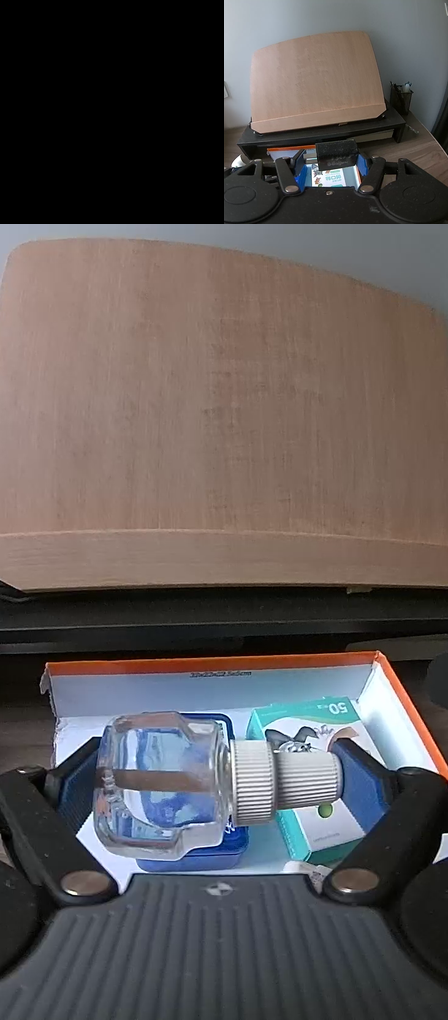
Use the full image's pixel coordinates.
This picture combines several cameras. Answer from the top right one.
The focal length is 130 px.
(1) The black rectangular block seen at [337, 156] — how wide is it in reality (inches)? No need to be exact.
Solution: 1 inch
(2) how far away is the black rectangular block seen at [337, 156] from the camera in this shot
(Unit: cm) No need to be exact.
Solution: 11 centimeters
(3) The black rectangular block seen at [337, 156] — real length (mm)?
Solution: 39 millimeters
